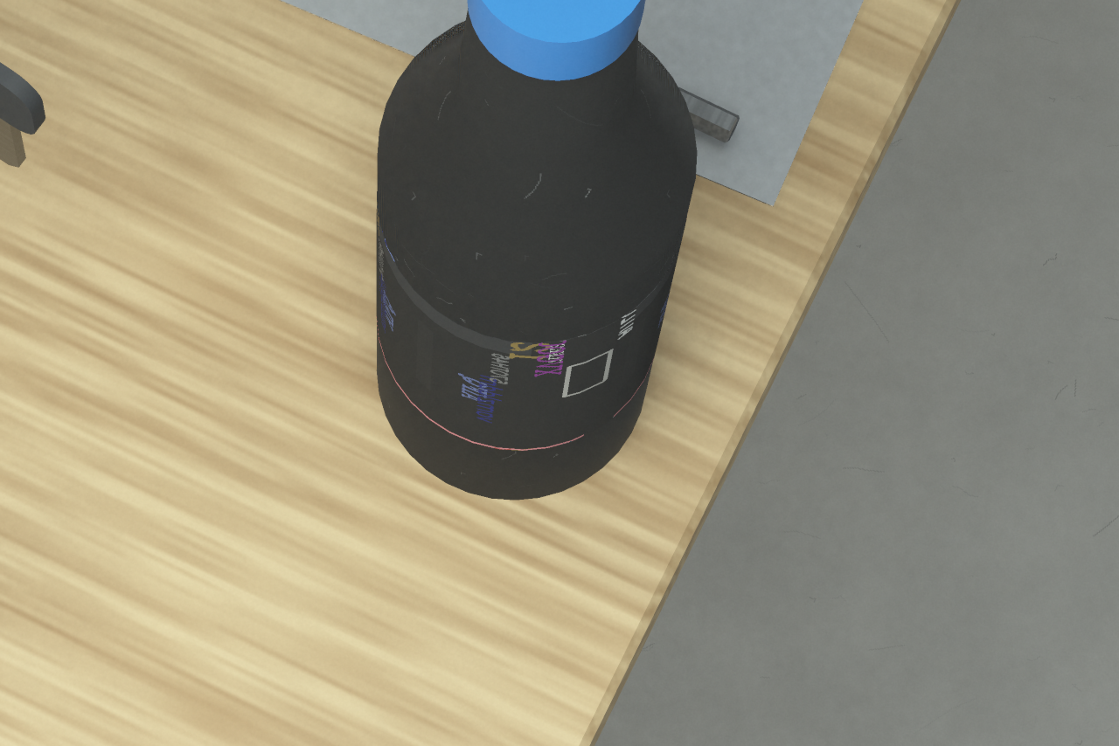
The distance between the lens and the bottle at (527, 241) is 71 centimeters.
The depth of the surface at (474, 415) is 79 centimeters.
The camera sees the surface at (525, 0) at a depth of 64 centimeters.
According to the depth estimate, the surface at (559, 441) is 81 centimeters from the camera.
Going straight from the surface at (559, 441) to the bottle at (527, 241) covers 11 centimeters.
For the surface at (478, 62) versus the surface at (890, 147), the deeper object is the surface at (890, 147).
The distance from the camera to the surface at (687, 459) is 86 centimeters.
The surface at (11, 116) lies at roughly 75 centimeters from the camera.
